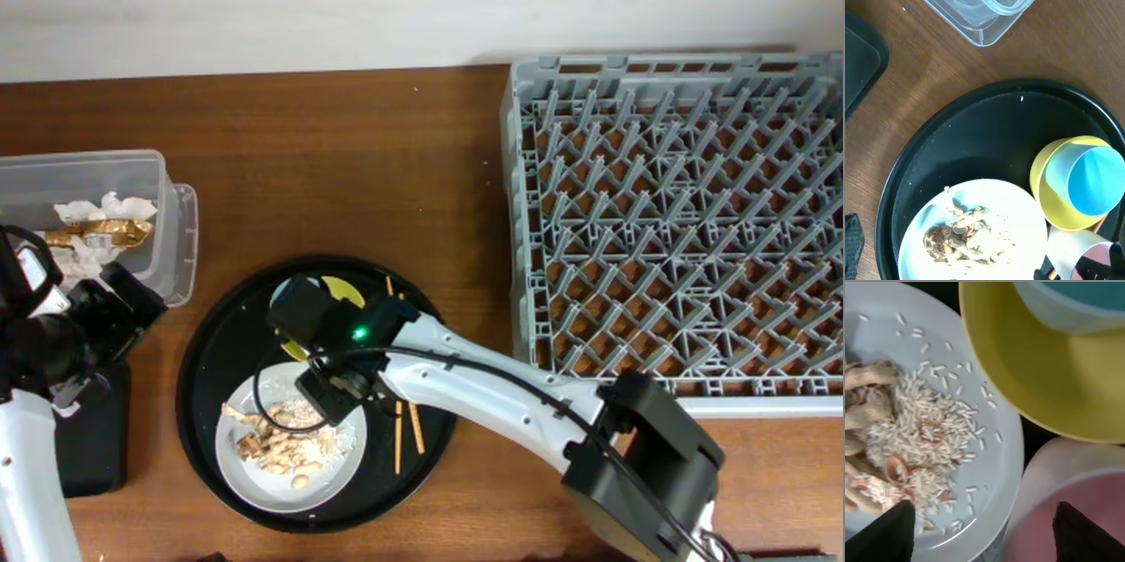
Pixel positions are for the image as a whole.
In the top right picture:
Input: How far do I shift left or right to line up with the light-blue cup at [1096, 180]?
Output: About 4.8 in right.
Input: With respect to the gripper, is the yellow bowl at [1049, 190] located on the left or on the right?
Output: Right, judging by the image.
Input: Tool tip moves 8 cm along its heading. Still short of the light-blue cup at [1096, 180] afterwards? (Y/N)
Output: Y
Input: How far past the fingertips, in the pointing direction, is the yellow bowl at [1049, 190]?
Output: Around 7.5 in to go.
